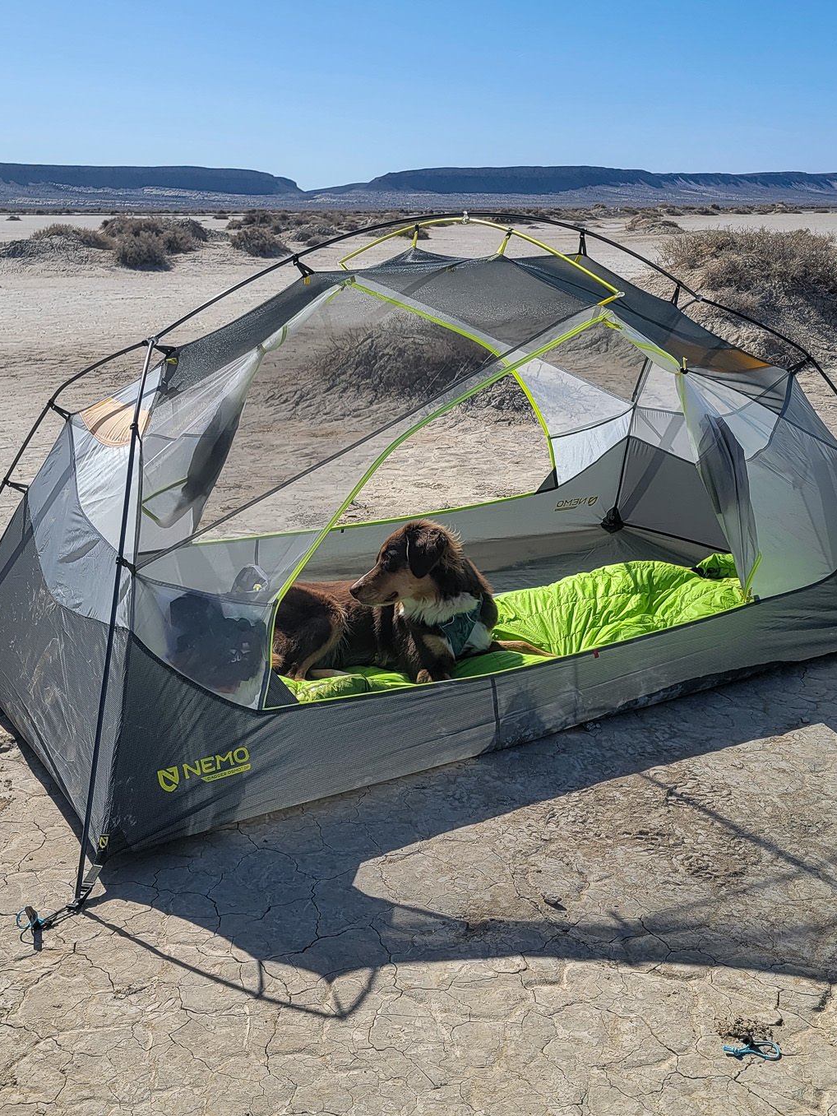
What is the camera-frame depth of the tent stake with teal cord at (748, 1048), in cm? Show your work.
Edge pixels: (722, 1049), (780, 1049)
True size across the line of sight ≈ 18.1 cm
Size in the image = 780 - 722 = 58 px
Focal length ≈ 1000 px
Distance from the camera = focal length · true size / size in the image = 1000 · 18.1 / 58 = 312.1 cm
